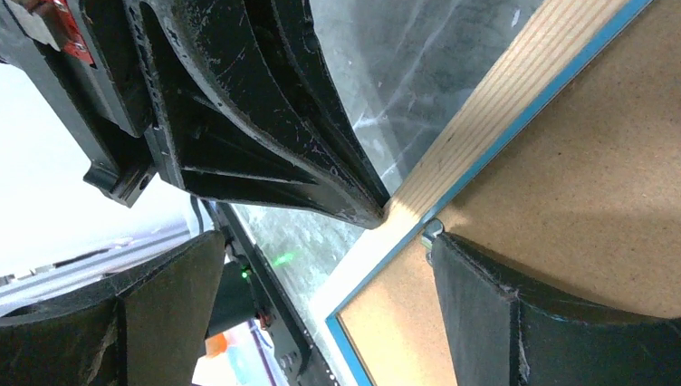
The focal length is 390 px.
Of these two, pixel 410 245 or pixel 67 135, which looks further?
pixel 67 135

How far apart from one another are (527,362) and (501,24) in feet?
0.310

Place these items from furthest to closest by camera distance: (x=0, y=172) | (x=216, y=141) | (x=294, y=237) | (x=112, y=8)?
(x=0, y=172)
(x=294, y=237)
(x=216, y=141)
(x=112, y=8)

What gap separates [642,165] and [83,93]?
0.134 meters

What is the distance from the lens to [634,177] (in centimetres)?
9.3

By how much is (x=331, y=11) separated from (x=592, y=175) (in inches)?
5.36

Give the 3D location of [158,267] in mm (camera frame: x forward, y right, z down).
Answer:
(103, -48, 19)

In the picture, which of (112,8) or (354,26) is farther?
(354,26)

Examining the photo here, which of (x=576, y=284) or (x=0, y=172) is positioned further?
(x=0, y=172)

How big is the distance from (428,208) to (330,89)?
5.7 cm

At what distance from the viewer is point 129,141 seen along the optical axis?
0.427 ft

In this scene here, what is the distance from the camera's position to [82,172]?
54.3cm

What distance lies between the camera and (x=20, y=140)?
0.468 meters

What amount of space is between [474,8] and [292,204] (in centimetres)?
9.5

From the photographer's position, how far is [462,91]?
136 mm

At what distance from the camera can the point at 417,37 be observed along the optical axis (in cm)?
14.6

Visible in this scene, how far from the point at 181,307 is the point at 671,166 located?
0.415 ft

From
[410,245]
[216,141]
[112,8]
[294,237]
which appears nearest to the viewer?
[112,8]

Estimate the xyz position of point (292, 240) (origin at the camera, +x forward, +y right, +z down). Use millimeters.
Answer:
(311, -37, 37)

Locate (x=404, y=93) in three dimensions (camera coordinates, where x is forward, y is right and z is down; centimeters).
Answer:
(16.0, 2.6, -4.0)

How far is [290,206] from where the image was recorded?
0.520 feet

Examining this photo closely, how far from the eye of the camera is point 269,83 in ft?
0.343

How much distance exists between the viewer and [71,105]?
0.094 metres
